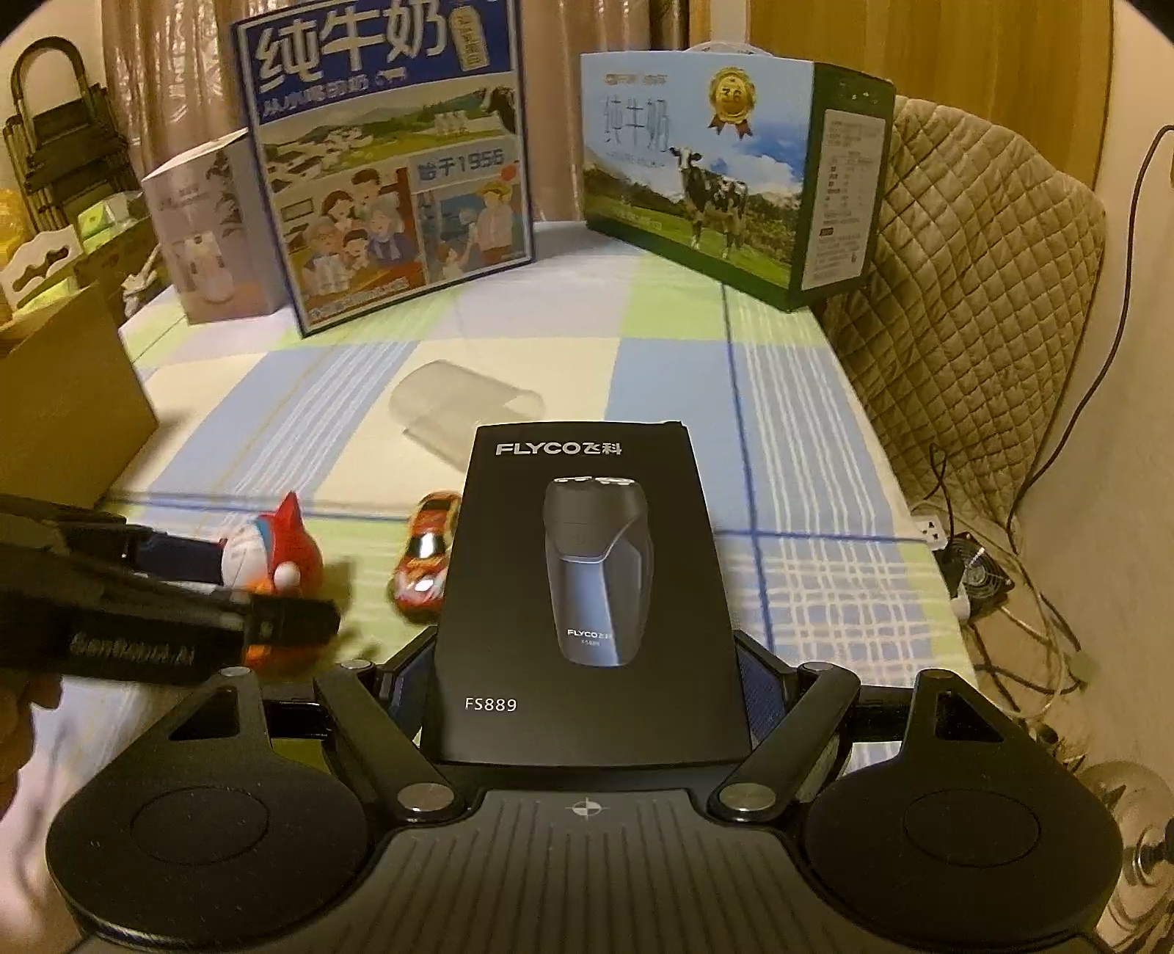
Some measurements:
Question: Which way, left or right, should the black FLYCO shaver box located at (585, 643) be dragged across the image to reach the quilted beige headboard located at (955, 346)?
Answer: Right.

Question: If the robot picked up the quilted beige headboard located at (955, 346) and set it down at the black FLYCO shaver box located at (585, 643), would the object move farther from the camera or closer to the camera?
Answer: Closer.

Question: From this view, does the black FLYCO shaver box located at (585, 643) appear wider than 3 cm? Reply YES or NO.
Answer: YES.

